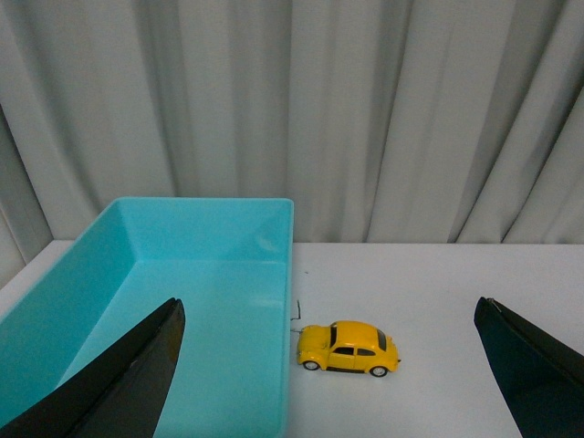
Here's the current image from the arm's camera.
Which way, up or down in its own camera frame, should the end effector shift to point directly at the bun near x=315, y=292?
I can't tell, because I don't see any bun.
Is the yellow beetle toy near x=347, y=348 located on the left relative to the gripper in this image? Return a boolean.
false
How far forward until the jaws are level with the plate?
I can't tell, because I don't see any plate.
